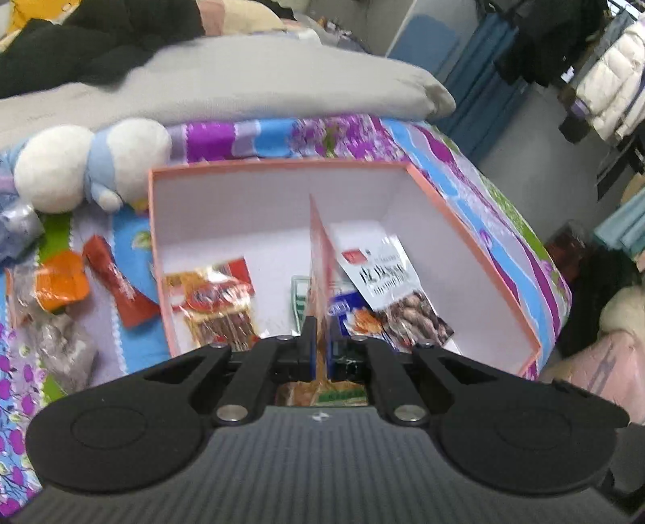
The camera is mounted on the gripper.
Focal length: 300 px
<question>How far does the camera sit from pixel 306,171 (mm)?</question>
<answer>The camera is 337 mm from pixel 306,171.</answer>
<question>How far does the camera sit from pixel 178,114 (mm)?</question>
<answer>The camera is 412 mm from pixel 178,114.</answer>
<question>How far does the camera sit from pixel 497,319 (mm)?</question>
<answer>The camera is 321 mm from pixel 497,319.</answer>
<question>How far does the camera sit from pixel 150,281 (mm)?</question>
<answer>The camera is 297 mm from pixel 150,281.</answer>
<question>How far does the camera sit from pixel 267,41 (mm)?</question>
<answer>The camera is 696 mm from pixel 267,41.</answer>
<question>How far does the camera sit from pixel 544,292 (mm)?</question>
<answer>The camera is 549 mm from pixel 544,292.</answer>
